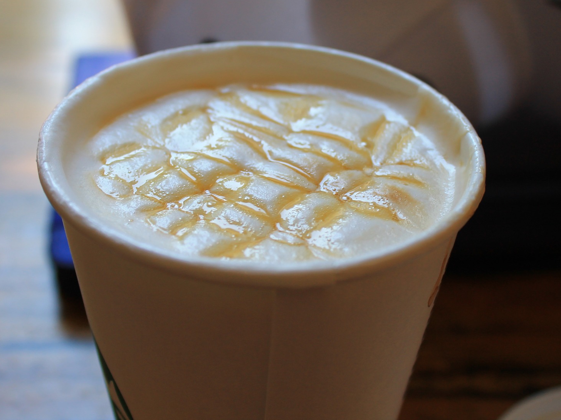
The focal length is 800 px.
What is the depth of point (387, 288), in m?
0.158
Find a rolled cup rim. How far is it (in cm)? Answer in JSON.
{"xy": [244, 265], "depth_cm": 14.5}
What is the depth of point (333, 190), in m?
0.184
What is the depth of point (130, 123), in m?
0.203
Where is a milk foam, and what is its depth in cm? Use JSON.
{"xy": [266, 173], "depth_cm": 18.6}
